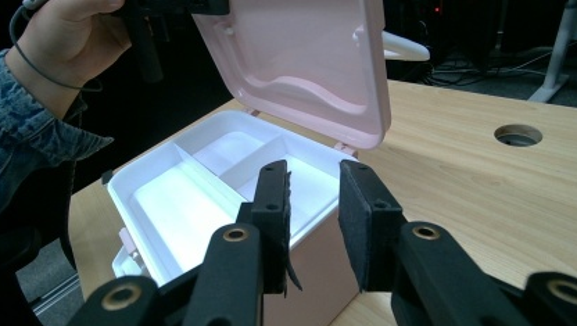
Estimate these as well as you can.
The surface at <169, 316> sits 6.1 cm from the camera.
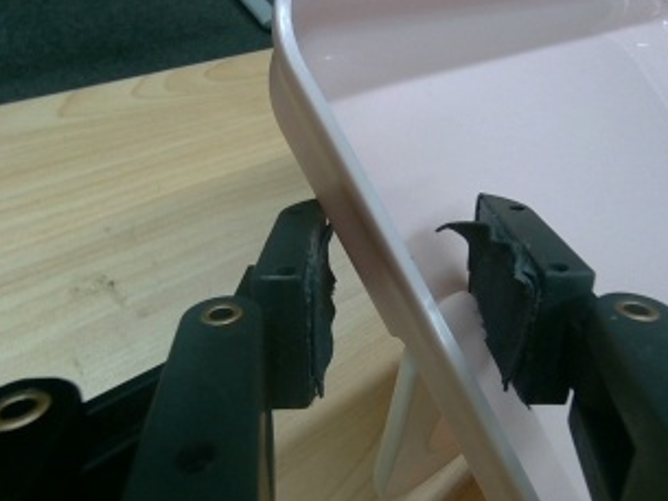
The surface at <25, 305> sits 21.3 cm from the camera.
